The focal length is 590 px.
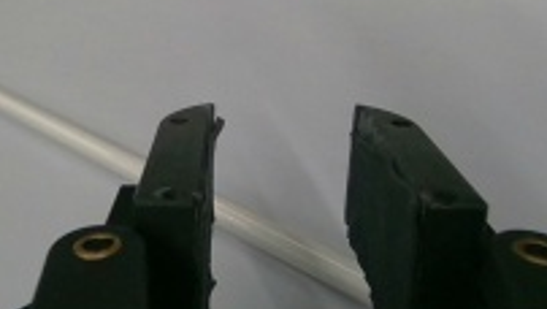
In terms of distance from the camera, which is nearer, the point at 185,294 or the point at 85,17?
the point at 185,294

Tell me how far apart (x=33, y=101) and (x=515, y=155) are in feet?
0.404

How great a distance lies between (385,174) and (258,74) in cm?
7.8

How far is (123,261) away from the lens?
0.217 ft

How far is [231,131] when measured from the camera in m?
0.149

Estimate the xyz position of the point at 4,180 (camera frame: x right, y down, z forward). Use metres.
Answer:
(-0.069, 0.007, 0.145)

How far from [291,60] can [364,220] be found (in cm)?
7.4

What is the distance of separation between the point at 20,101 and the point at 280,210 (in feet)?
0.251

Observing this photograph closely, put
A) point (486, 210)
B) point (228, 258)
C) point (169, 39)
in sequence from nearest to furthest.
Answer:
point (486, 210)
point (228, 258)
point (169, 39)

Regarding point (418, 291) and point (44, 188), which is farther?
point (44, 188)

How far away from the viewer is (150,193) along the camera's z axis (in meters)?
0.074

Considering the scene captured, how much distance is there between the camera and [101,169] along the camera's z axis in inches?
5.74

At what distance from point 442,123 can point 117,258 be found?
10.3cm

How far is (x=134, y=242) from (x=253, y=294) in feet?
0.224

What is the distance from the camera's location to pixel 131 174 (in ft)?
0.475

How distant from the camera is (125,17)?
0.164 meters

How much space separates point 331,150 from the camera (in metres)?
0.147

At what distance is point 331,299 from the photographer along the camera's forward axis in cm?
13.3

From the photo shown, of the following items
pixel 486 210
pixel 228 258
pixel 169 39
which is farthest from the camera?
pixel 169 39

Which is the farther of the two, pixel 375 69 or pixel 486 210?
pixel 375 69

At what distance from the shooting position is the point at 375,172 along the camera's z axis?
0.290 ft

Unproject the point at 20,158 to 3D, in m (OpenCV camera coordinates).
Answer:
(-0.065, 0.001, 0.148)

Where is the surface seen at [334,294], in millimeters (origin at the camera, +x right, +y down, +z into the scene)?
(13, 30, 133)
